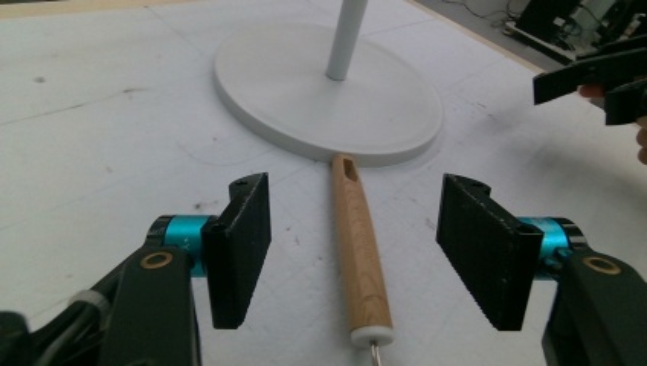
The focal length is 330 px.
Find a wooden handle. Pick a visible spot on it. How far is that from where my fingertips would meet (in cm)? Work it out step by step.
Where the fingertips would meet: pixel (351, 204), depth ≈ 11.4 cm
Wooden handle: pixel (366, 301), depth ≈ 15.2 cm
Ahead = object depth - fingertip depth = 15.2 - 11.4 = 3.8 cm
Right of the fingertips ≈ 1.0 cm
Down from the fingertips ≈ 4.7 cm
Total distance = √(ahead² + right² + down²) = √(3.8² + 1.0² + 4.7²) = 6.1 cm
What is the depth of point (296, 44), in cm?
32.3
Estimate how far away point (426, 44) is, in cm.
43.7
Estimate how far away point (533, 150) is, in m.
0.320
